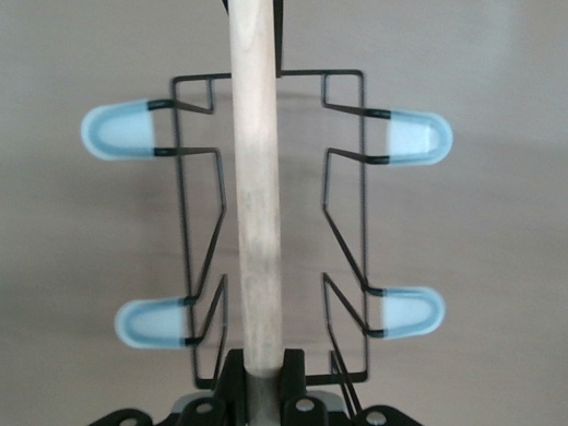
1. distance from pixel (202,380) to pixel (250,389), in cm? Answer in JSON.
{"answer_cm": 26}
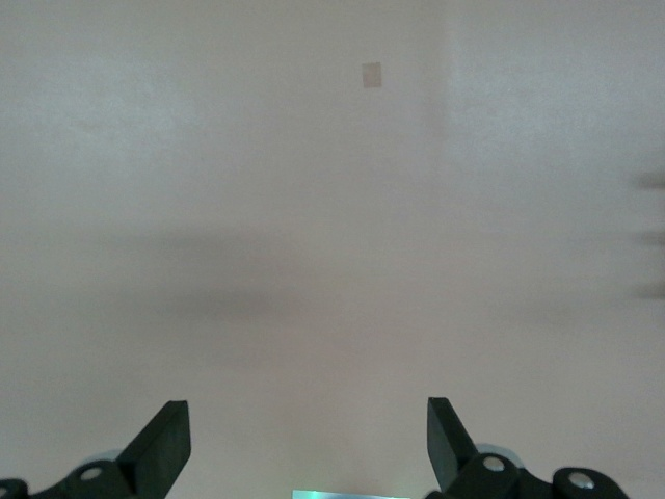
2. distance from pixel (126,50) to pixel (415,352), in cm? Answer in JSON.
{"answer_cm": 57}
